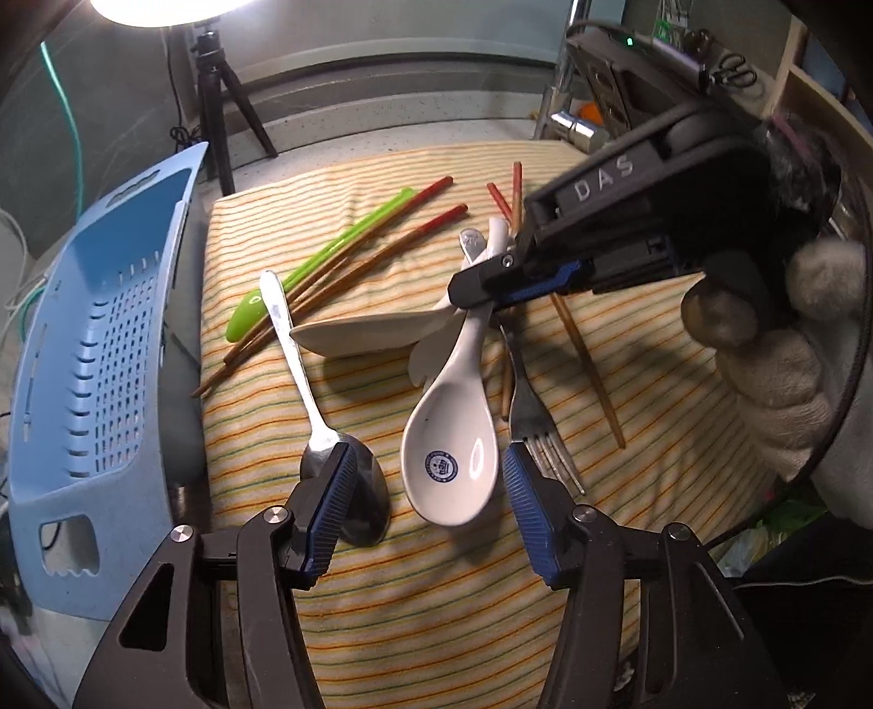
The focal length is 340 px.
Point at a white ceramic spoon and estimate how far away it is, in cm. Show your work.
Location: (450, 456)
Edge pixels: (409, 417), (490, 414)
Apparent size = √((490 - 409)² + (417 - 414)²) = 81 px
Real size ≈ 3.5 cm
Distance from the camera = focal length × real size / apparent size = 340 × 3.5 / 81 = 14.7 cm
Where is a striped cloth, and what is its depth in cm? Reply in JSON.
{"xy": [437, 616], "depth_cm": 11.1}
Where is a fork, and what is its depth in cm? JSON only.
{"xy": [532, 424], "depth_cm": 15.5}
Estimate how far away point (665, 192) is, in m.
0.067
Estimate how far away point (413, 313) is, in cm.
15.1
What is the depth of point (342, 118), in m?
0.348
